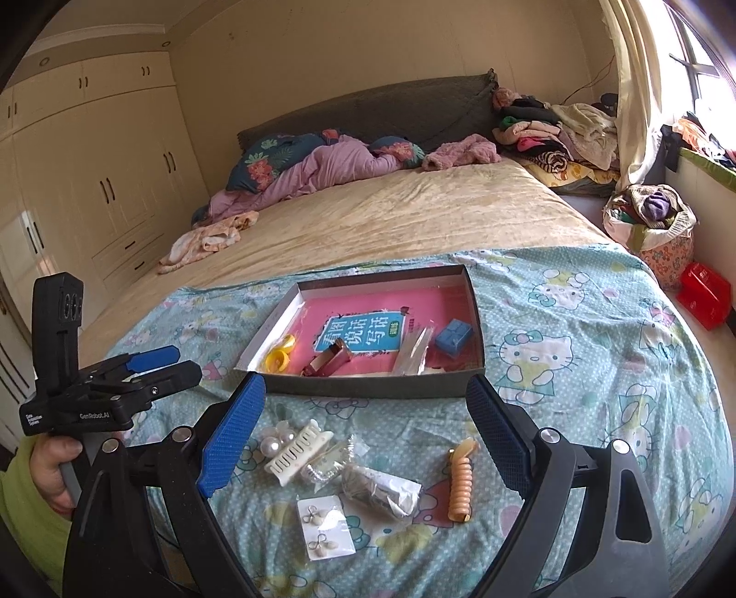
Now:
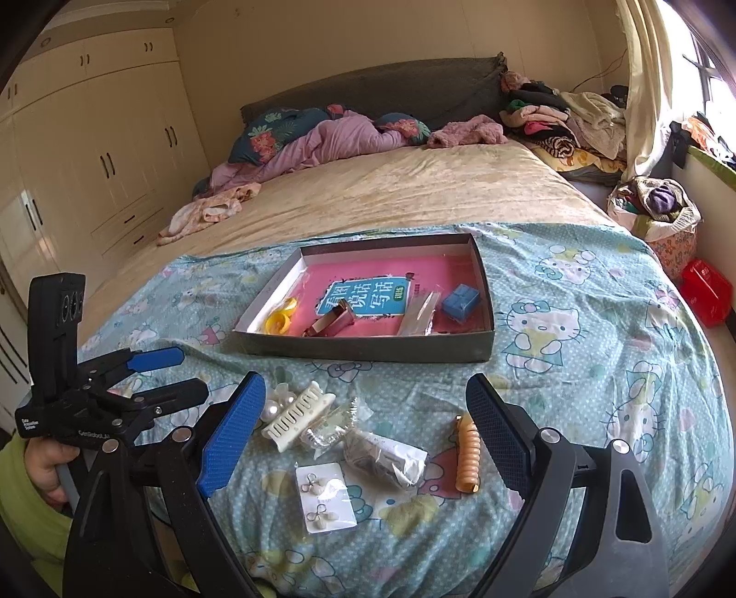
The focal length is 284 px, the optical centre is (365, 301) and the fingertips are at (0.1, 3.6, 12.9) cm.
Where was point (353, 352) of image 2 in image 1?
[349, 389]
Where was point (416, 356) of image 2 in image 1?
[411, 392]
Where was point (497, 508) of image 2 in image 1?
[488, 535]
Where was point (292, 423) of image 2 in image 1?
[292, 460]
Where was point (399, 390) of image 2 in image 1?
[395, 426]
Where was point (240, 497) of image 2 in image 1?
[246, 527]
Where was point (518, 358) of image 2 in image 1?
[509, 391]
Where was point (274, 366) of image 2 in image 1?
[275, 404]
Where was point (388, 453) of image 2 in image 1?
[383, 487]
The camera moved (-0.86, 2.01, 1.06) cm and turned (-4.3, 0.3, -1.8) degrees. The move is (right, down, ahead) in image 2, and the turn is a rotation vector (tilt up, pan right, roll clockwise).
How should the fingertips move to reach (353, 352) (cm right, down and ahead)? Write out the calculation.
In image 1: (349, 389)
Lens distortion: too large to triangulate
Depth ≈ 29.5 cm
Right of the camera = (x - centre x) * depth / focal length = (353 - 365) * 29.5 / 284 = -1.2 cm
Down from the camera = (y - centre y) * depth / focal length = (352 - 301) * 29.5 / 284 = 5.3 cm
Offset = (right, down, depth) - fingertips = (-1.2, 5.3, 29.5) - (0.1, 3.6, 12.9) = (-1.3, 1.7, 16.6) cm
Between the fingers? no
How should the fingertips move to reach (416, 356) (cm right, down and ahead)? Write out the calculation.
In image 1: (411, 392)
Lens distortion: too large to triangulate
Depth ≈ 28.0 cm
Right of the camera ≈ 5.2 cm
Down from the camera ≈ 5.5 cm
Offset = (right, down, depth) - fingertips = (5.2, 5.5, 28.0) - (0.1, 3.6, 12.9) = (5.1, 1.9, 15.1) cm
Between the fingers? no
